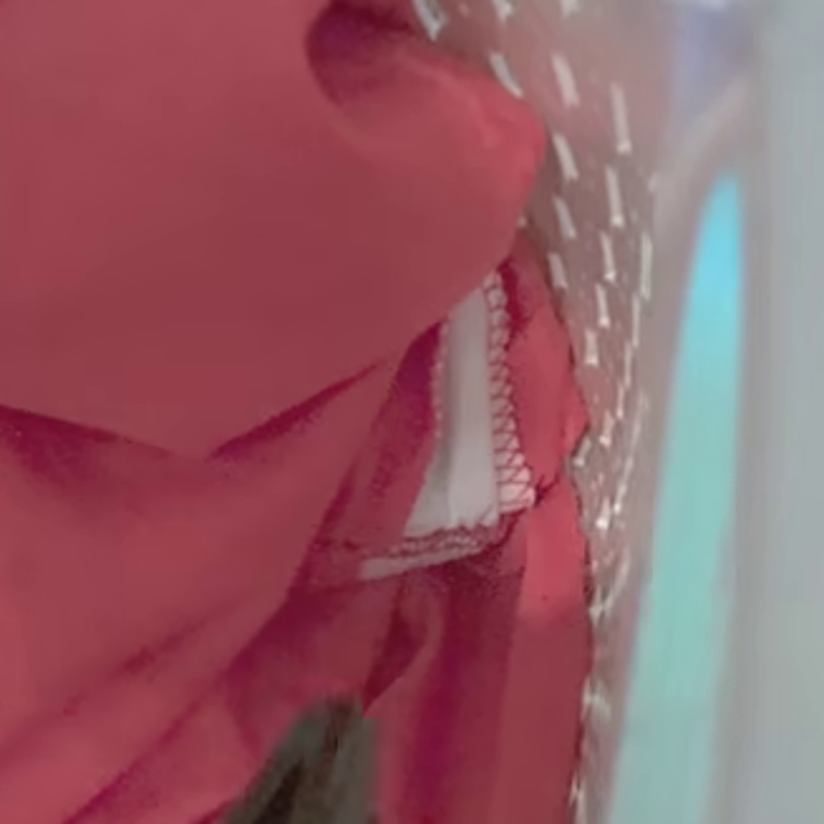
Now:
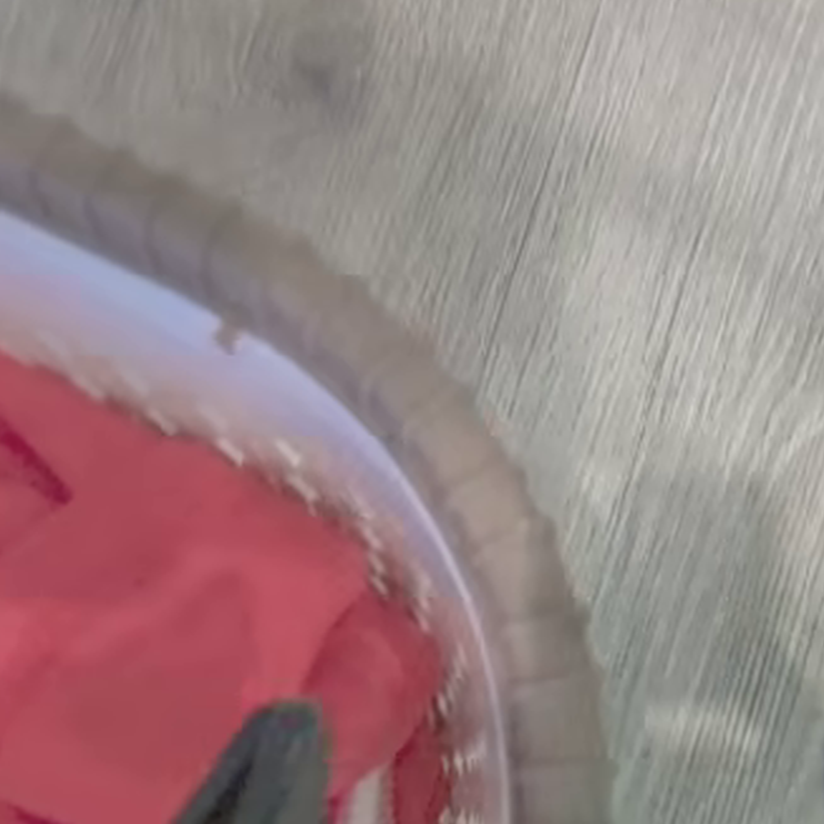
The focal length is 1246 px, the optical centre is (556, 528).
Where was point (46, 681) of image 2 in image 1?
out of view
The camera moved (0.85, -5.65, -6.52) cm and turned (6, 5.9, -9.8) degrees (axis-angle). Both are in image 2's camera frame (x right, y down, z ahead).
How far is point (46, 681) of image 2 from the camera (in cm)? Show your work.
In image 1: out of view, so can't triangulate
Depth: about 17.5 cm
